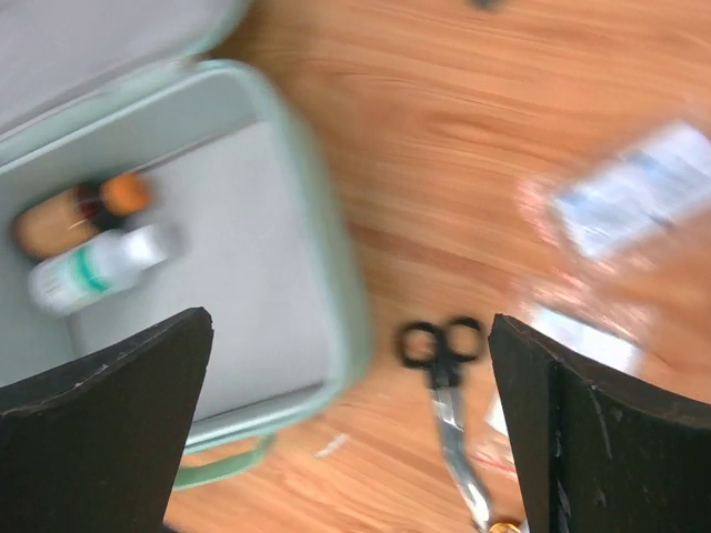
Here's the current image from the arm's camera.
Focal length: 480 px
| the white bottle at (96, 271) axial distance ahead of gripper | 5.2 in |
| gripper advance needed to reach the orange cap at (124, 189) | 7.3 in |
| L/R of the orange cap at (124, 189) w.r.t. gripper | left |
